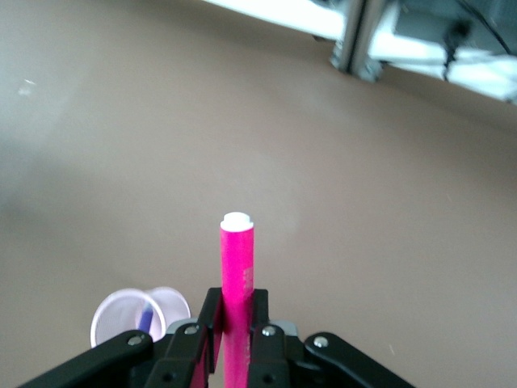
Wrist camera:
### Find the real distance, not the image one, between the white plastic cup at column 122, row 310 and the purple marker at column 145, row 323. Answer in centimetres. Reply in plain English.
Close to 3.3cm.

